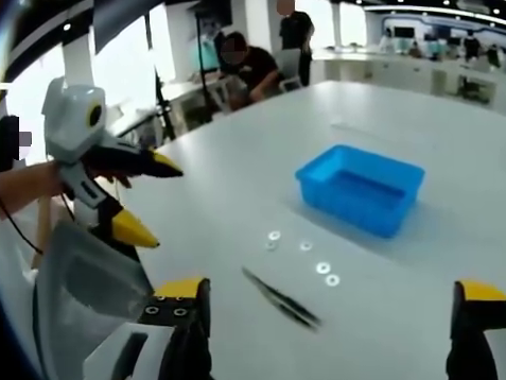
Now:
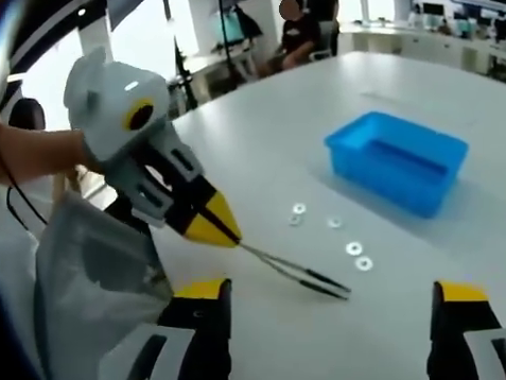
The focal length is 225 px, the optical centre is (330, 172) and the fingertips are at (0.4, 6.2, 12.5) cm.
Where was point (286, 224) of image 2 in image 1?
[263, 249]
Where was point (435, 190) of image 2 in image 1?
[394, 213]
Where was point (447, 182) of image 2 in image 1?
[405, 204]
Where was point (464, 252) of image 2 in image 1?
[424, 266]
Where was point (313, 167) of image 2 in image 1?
[285, 197]
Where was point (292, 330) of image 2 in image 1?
[271, 342]
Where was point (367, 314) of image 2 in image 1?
[338, 329]
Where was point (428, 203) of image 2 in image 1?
[388, 225]
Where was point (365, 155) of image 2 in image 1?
[331, 186]
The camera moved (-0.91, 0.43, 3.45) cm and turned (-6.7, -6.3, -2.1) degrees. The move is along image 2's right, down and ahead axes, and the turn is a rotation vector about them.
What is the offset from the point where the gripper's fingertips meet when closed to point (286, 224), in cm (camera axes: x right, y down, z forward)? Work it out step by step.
In image 1: (263, 249)
Lens distortion: small
Corrected for the turn = (263, 249) rotated by (6.7, 6.3, 2.1) degrees = (289, 217)
Disparity in y = 217 − 224 = -7 px, too small to triangulate
Estimated depth ≈ 26.3 cm
Right of the camera ≈ -5.3 cm
Down from the camera ≈ 6.3 cm
From the fingertips = (right, down, depth) − fingertips = (-5.3, 6.3, 26.3) − (0.4, 6.2, 12.5) = (-5.7, 0.1, 13.8) cm
Between the fingers? no
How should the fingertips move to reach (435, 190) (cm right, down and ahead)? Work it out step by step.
In image 1: (394, 213)
Lens distortion: too large to triangulate
Estimated depth ≈ 22.0 cm
Right of the camera ≈ 11.1 cm
Down from the camera ≈ 1.9 cm
From the fingertips = (right, down, depth) − fingertips = (11.1, 1.9, 22.0) − (0.4, 6.2, 12.5) = (10.7, -4.3, 9.5) cm
Between the fingers? no
